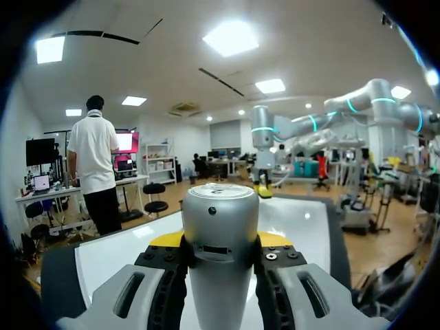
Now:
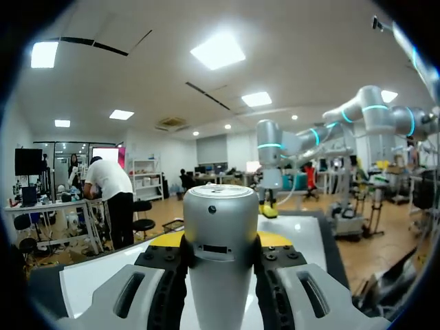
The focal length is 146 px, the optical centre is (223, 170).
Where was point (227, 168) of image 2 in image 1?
[240, 153]
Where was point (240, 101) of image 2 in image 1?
[254, 87]
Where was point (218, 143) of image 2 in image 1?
[232, 128]
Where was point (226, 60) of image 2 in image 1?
[239, 47]
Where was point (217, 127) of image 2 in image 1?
[231, 113]
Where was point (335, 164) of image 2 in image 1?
[347, 156]
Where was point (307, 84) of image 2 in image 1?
[321, 73]
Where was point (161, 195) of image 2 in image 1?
[174, 179]
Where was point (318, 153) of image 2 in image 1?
[330, 142]
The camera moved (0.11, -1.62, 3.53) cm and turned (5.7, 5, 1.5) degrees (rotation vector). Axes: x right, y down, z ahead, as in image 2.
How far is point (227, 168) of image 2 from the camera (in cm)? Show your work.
Same point in image 1: (240, 153)
Lens distortion: small
Without the rotation = (240, 153) rotated by (-5.7, -5, -1.5) degrees = (227, 167)
Parallax in y = 167 - 168 = -1 px, too small to triangulate
Estimated depth ~ 558.4 cm
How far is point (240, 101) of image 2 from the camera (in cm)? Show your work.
Same point in image 1: (254, 87)
Lens distortion: too large to triangulate
Estimated depth ~ 326.7 cm
